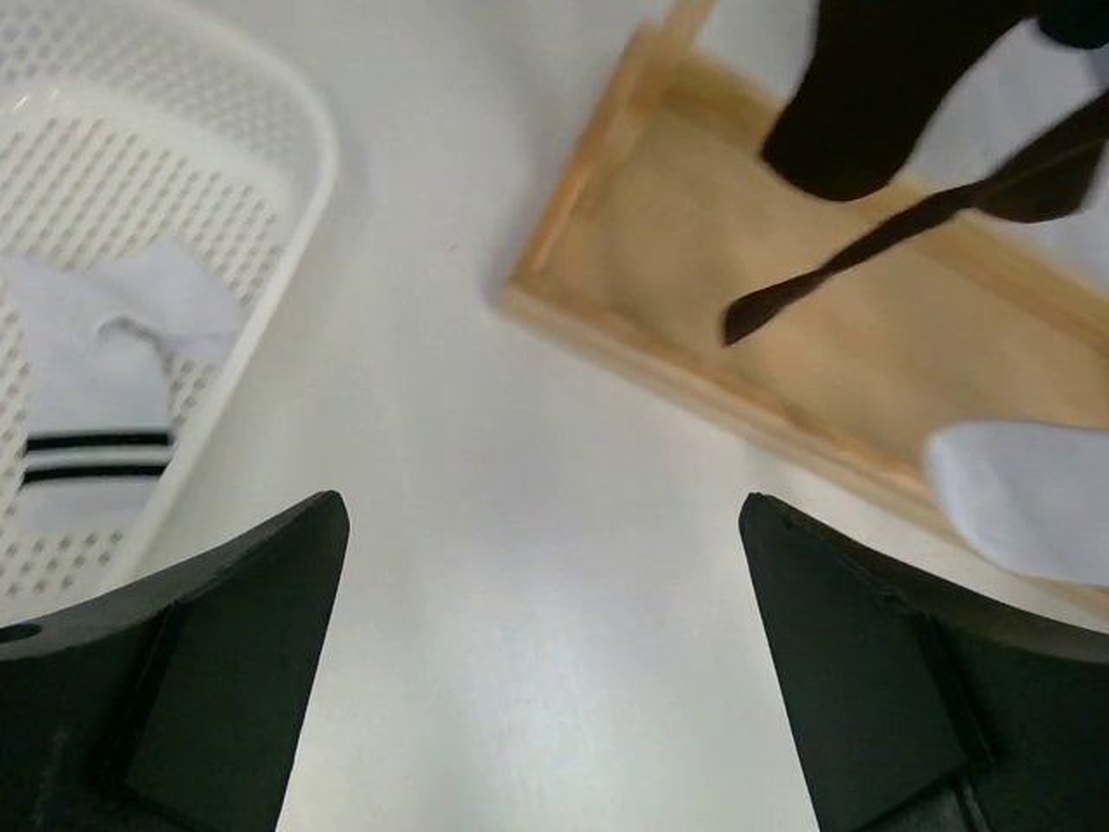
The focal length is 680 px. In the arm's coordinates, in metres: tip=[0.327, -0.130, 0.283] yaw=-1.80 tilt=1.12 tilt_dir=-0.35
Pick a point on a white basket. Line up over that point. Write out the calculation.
White basket: pixel (151, 125)
Where the gripper would land: (442, 559)
Error right in the image ≈ -0.195 m
Error up in the image ≈ 0.260 m
Image right, in the arm's axes = (cos(yaw), sin(yaw)) = (cos(-1.80), sin(-1.80)) = (-0.227, -0.974)
Image up, in the arm's axes = (-sin(yaw), cos(yaw)) = (0.974, -0.227)
Move = error right × image right + error up × image up = -0.195 × (-0.227, -0.974) + 0.260 × (0.974, -0.227) = (0.298, 0.131) m
New position = tip + move = (0.327, -0.130) + (0.298, 0.131) = (0.625, 0.001) m
Length of the move = √(0.298² + 0.131²) = 0.326 m
Lined up to begin with (within 0.02 m)? 0.326 ≥ 0.02, so no
